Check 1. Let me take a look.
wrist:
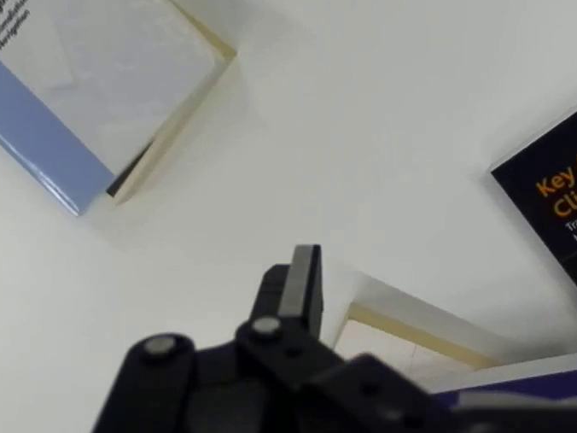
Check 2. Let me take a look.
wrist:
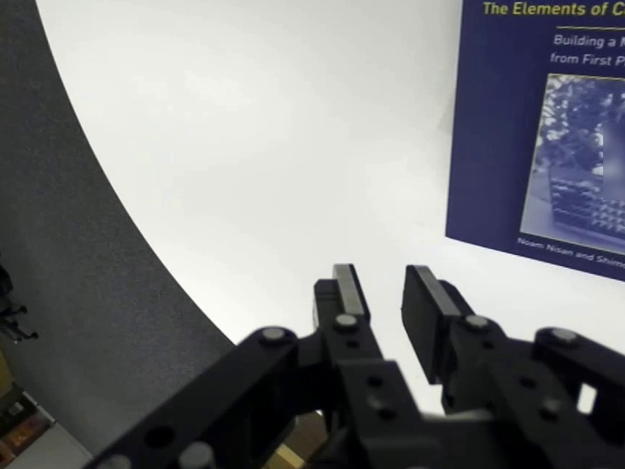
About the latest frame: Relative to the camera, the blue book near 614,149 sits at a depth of three hundred seventy-one millimetres.
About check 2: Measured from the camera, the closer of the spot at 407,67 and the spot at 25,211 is the spot at 407,67.
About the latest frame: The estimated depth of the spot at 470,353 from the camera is one hundred sixteen millimetres.
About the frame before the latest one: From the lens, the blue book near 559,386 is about three hundred forty-six millimetres away.
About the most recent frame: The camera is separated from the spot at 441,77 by four hundred forty-six millimetres.
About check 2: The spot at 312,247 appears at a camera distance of six hundred fifty-one millimetres.
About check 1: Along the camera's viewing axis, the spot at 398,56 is three hundred fifty-four millimetres out.
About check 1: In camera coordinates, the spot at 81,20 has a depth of three hundred sixty-six millimetres.
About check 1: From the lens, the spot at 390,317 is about four hundred millimetres away.
